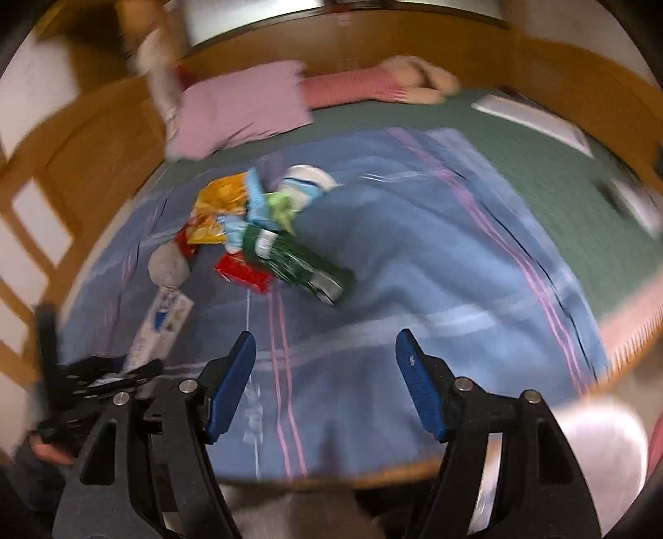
In this picture, how far from the camera is the spot at column 343, row 61? The spot at column 343, row 61 sits about 101.2 cm away.
camera to the spot at column 263, row 389 distance pls Estimated at 24.2 cm.
I need to know: is the spot at column 232, row 430 over 30 cm from the camera? Yes or no? no
